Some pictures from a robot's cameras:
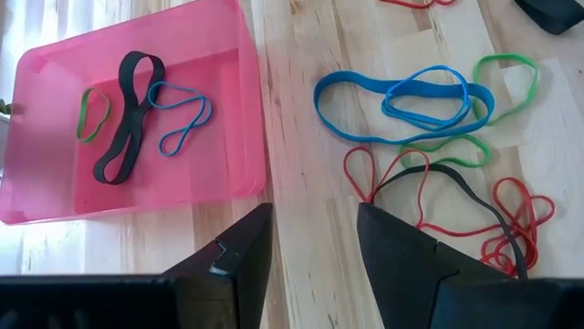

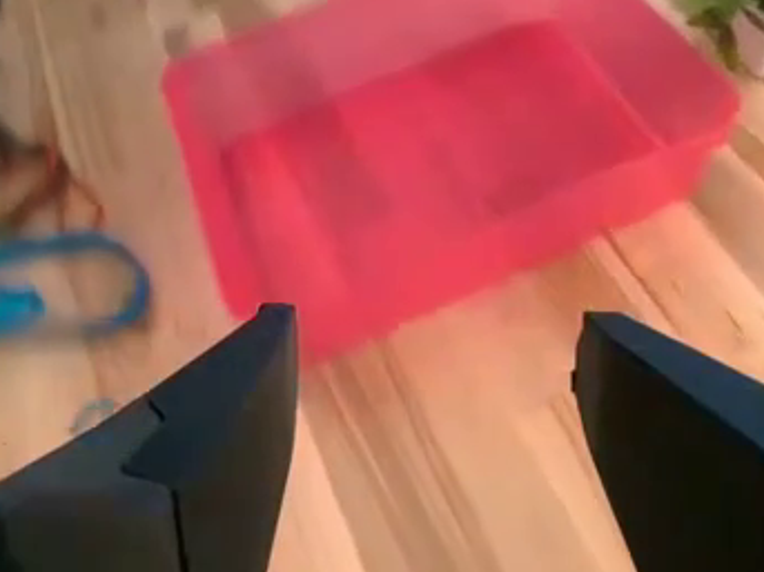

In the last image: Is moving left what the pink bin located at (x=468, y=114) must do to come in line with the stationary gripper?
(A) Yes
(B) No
A
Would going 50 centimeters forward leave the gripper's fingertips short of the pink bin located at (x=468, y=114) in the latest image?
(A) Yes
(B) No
B
